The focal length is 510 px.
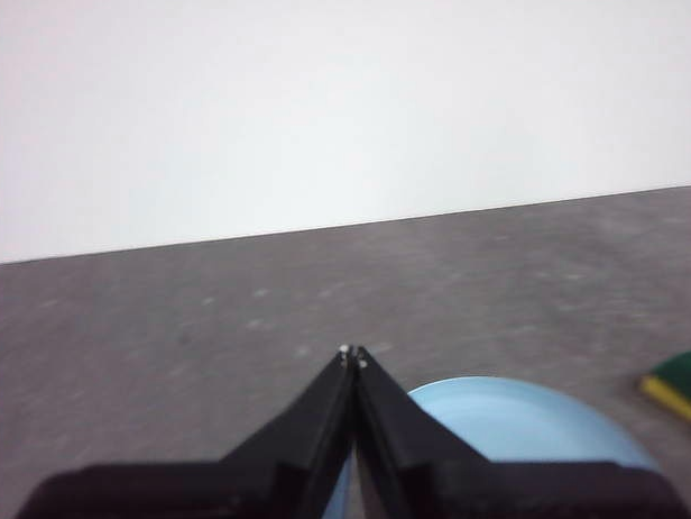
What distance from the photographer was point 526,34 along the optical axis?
80.0 cm

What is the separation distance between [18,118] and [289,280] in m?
0.40

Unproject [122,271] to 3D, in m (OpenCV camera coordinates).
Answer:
(-0.308, 0.016, 0.712)

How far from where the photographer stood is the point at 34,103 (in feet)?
2.15

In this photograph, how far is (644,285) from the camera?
2.164 feet

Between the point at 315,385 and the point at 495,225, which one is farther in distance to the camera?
the point at 495,225

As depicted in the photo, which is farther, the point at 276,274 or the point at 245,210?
the point at 245,210

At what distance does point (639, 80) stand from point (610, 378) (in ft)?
2.10

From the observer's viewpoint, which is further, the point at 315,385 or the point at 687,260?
the point at 687,260

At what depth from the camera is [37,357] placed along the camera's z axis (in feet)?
1.73

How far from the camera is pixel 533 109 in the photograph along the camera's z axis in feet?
2.83

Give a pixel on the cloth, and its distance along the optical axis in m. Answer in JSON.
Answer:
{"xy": [679, 384], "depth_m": 0.440}

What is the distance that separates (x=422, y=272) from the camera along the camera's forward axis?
0.70 m

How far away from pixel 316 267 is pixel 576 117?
54.5 cm

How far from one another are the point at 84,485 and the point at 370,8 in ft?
2.52

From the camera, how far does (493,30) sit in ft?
2.57

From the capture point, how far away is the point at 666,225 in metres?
0.85

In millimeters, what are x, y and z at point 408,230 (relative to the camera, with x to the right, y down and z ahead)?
(105, -47, 842)
